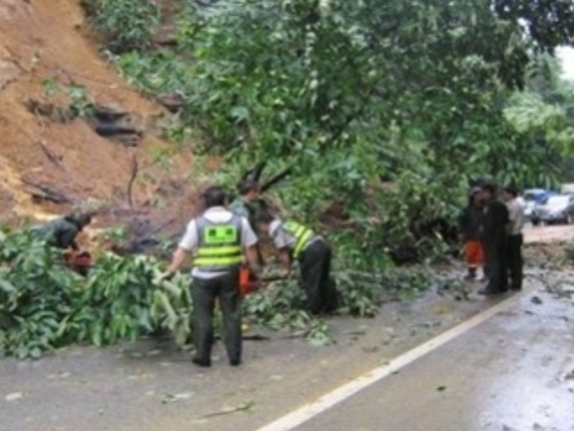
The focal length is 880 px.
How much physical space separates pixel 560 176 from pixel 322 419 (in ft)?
28.7

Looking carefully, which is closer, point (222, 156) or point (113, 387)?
point (113, 387)

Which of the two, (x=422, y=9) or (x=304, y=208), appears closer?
(x=422, y=9)

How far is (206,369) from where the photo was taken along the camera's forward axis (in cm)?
795

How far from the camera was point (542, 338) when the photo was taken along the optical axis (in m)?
9.56

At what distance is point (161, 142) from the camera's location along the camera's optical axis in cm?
2077

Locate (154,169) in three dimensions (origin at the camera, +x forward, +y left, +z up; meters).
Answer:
(19.44, 2.93, 1.03)

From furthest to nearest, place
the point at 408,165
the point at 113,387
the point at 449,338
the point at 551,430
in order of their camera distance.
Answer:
the point at 408,165
the point at 449,338
the point at 113,387
the point at 551,430

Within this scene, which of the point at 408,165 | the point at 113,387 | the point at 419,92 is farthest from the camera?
the point at 408,165

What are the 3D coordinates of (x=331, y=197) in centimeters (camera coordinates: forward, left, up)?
(1344, -69, 28)

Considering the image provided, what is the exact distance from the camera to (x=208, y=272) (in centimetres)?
806

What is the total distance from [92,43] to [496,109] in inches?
514

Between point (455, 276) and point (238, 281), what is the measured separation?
8.70 m

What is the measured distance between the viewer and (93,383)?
7431 mm

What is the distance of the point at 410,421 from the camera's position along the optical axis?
20.6 ft

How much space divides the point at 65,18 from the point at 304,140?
12828 mm

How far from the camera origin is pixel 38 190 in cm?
1736

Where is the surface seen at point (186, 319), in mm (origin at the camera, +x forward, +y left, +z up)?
(8630, 976, -1010)

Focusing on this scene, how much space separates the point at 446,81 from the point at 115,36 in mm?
12783

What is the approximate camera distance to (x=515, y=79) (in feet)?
39.5

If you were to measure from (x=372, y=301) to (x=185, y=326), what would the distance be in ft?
13.2

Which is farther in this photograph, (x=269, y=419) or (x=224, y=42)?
(x=224, y=42)

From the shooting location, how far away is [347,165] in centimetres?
1194
